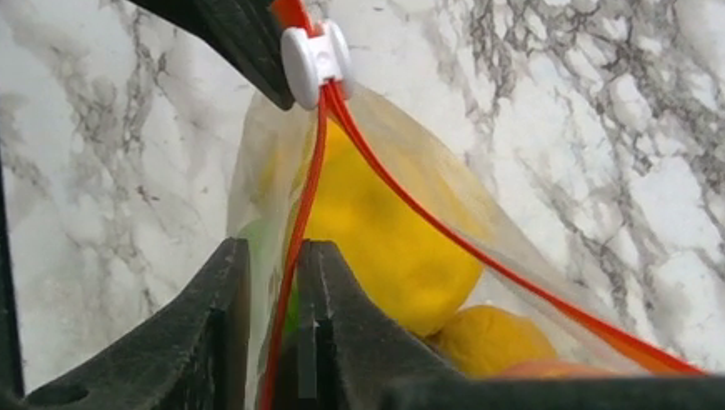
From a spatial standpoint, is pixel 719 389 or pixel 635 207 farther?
pixel 635 207

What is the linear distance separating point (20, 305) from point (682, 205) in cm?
36.1

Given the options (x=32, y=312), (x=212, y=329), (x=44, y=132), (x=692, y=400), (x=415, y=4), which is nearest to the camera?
(x=692, y=400)

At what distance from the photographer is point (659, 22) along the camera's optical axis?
1.542 feet

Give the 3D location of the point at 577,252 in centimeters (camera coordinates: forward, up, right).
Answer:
(39.8, -2.5, 11.4)

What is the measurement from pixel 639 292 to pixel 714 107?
13.4 cm

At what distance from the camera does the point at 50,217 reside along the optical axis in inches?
15.08

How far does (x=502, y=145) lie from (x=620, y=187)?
0.227 ft

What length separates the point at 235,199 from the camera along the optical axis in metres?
0.382

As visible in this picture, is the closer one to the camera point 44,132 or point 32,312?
point 32,312

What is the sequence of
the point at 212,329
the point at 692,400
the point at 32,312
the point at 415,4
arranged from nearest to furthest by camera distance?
the point at 692,400, the point at 212,329, the point at 32,312, the point at 415,4

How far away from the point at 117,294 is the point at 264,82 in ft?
0.835

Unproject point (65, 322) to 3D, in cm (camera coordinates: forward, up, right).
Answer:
(36.0, -6.0, -15.1)

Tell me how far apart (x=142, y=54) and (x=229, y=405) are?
0.369 meters

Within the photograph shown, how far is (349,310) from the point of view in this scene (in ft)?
0.333

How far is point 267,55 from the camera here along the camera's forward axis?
147mm

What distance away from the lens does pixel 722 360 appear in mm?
379

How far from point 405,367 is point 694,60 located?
1.441 ft

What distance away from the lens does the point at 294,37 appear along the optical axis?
0.142 metres

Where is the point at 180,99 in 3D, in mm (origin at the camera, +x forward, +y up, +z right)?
(420, 63, -109)

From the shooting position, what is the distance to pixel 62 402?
68 millimetres

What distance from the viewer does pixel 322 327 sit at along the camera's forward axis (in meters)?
0.097

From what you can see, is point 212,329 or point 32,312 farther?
point 32,312
